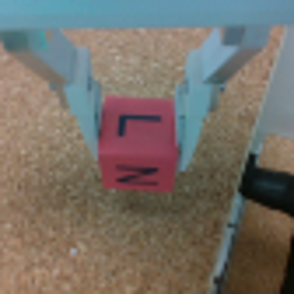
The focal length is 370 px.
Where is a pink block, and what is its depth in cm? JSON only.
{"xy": [138, 148], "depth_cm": 17.3}
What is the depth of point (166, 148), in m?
0.174
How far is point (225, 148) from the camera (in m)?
0.246
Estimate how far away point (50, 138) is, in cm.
26.1
